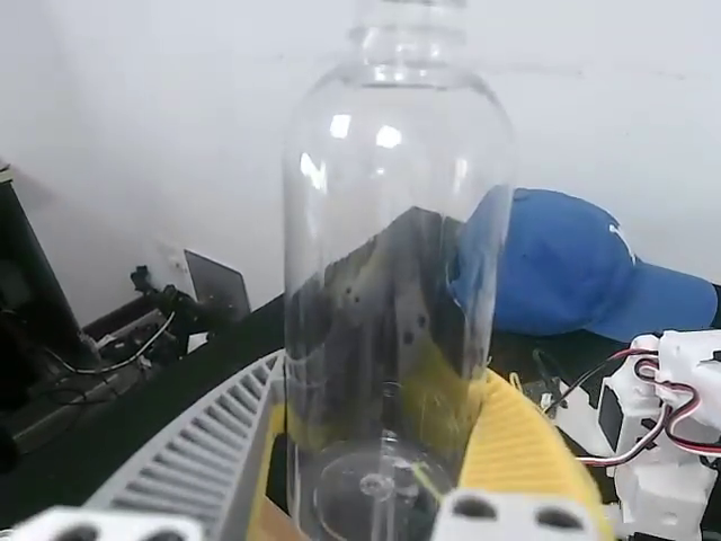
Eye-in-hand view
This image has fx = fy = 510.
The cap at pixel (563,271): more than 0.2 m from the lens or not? Yes.
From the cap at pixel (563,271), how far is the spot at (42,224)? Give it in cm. Roughly 145.3 cm.
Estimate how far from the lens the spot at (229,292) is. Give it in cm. About 131.3 cm.
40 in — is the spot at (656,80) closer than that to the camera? Yes.
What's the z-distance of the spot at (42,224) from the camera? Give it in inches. I'd say 57.3 in.
